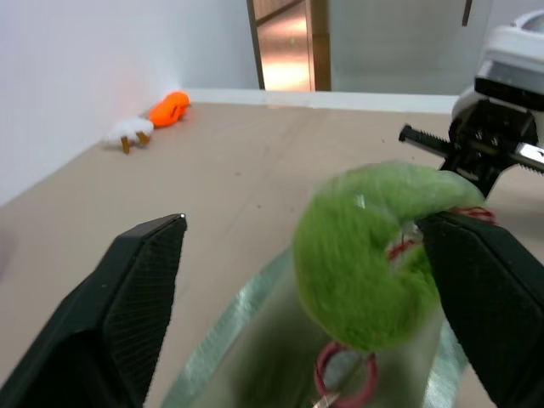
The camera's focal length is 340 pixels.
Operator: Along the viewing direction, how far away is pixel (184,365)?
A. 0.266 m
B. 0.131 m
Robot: A.
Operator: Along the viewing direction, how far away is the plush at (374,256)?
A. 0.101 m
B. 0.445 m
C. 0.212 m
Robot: A.
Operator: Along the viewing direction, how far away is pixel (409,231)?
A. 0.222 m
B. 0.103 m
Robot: B.
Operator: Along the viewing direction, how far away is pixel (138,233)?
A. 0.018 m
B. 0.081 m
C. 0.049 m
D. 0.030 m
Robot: B.
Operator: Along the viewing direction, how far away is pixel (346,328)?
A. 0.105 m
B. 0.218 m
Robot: A.
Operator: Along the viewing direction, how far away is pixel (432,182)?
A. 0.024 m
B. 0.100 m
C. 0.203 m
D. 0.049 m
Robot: B.
